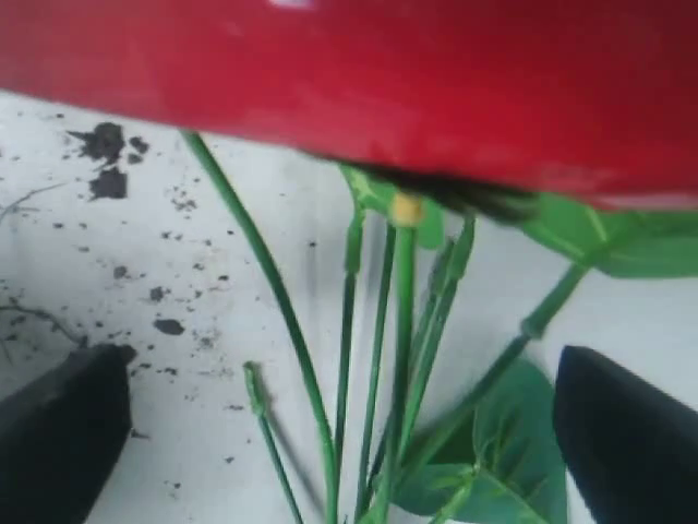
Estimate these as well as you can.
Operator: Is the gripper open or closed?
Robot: It is open.
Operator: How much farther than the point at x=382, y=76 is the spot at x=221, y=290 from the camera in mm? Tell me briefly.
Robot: Something like 118 mm.
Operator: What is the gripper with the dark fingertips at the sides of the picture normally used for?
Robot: It is used for grasping and holding objects.
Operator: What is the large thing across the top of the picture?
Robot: It is a glossy red object, seen too close up and blurry to identify for certain.
